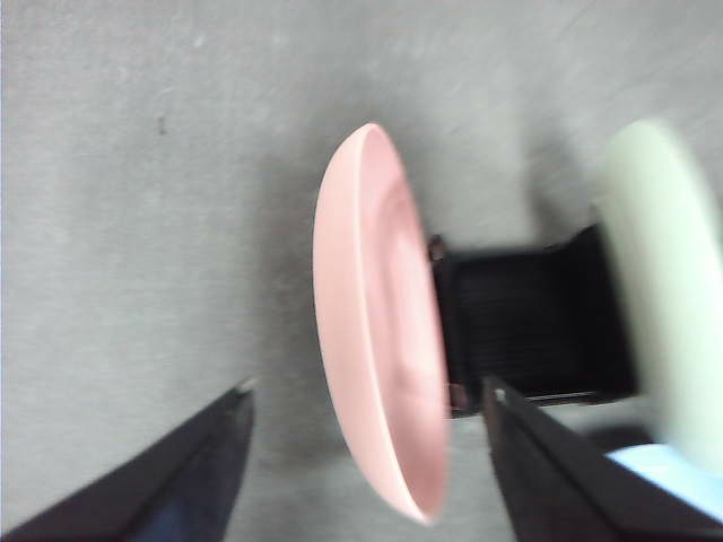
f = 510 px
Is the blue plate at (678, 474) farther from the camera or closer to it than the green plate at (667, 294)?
Farther.
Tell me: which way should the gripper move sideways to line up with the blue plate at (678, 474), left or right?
Right.
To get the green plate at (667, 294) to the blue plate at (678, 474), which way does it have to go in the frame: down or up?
Down.
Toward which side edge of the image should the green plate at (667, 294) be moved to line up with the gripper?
Left.
